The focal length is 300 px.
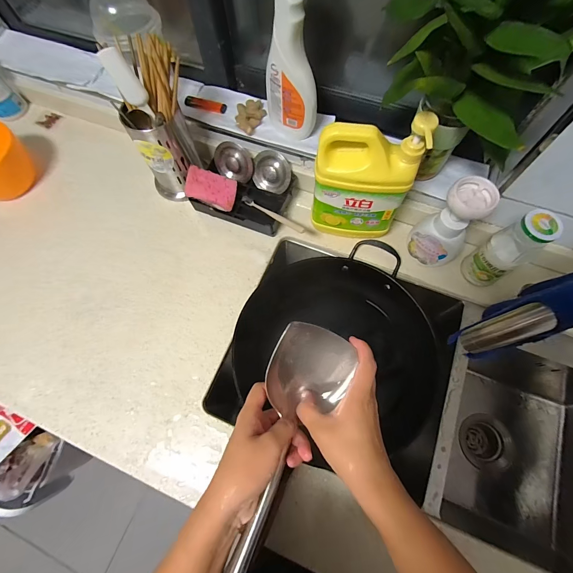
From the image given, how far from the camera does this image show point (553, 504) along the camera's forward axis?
0.59m

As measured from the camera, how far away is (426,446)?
484 millimetres

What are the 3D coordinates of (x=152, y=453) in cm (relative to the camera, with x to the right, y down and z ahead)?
(-21.0, 26.2, 46.6)

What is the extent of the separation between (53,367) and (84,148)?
0.51 meters

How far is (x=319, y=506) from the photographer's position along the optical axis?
437 mm

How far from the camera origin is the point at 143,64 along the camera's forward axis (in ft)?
1.57

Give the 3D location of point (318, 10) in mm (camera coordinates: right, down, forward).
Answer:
(56, -486, 523)

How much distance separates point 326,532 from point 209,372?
0.947 feet

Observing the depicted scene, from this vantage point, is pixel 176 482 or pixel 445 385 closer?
pixel 176 482

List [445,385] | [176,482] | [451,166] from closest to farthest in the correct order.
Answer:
[176,482], [445,385], [451,166]

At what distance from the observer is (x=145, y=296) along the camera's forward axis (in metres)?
0.56

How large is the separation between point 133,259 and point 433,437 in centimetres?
62.9

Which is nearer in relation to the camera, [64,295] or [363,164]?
[363,164]

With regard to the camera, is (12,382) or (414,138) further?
(12,382)

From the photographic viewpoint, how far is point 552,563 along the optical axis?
0.55 meters

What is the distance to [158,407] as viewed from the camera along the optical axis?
1.602 ft

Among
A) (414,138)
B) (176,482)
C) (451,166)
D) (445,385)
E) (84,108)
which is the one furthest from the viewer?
(84,108)

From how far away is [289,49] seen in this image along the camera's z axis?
0.44m

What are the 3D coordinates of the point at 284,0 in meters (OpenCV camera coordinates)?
(-0.003, -0.384, 0.399)

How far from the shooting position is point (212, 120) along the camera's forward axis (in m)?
0.59

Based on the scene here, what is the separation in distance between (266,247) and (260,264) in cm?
3.8

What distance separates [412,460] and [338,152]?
50.1 cm

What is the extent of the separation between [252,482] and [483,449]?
67.7cm
